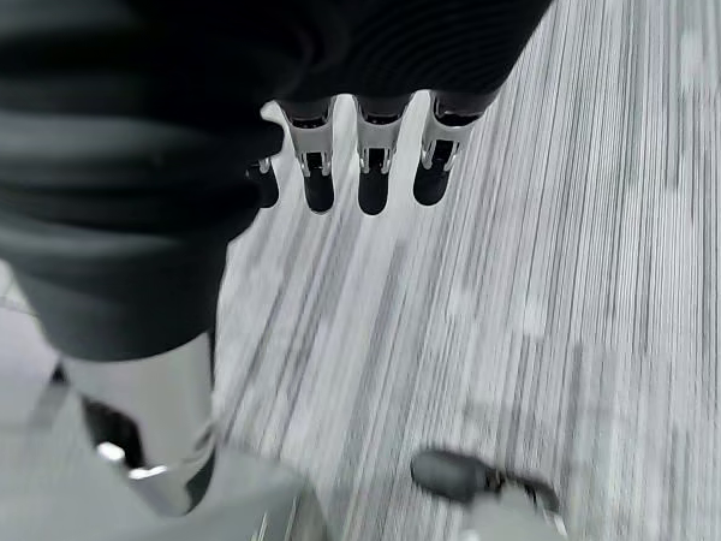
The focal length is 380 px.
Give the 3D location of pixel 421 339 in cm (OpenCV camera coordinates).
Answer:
(10.0, 11.5, 62.7)

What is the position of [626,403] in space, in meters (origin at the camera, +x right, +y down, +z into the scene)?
(0.374, 0.188, 0.544)

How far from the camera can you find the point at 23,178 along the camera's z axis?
4.2cm

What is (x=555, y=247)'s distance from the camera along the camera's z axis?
2.115 ft

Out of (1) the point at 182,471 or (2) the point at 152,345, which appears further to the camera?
(1) the point at 182,471

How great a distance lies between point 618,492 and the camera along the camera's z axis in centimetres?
50.3

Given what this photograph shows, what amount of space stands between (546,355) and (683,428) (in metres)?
0.189

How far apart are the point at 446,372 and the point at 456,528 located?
21.4cm

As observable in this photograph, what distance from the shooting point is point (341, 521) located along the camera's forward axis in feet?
1.781

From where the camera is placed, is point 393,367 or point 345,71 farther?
point 393,367

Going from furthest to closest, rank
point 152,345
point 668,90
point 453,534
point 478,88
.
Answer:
point 668,90 > point 453,534 > point 478,88 > point 152,345

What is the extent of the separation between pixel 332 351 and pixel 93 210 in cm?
62.0

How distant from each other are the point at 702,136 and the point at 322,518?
863 mm

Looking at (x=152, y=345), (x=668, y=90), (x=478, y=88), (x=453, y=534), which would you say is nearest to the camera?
(x=152, y=345)

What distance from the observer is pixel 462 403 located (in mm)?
578

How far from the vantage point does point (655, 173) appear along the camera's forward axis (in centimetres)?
65.8

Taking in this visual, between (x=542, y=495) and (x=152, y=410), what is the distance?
599mm

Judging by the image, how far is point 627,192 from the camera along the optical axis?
0.656m

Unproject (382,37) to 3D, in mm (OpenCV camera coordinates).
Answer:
(3, -36, 61)

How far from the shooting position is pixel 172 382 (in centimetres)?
6.7

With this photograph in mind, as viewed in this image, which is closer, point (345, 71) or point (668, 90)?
point (345, 71)

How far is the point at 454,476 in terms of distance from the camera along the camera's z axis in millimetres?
526

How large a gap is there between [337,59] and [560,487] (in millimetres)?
623
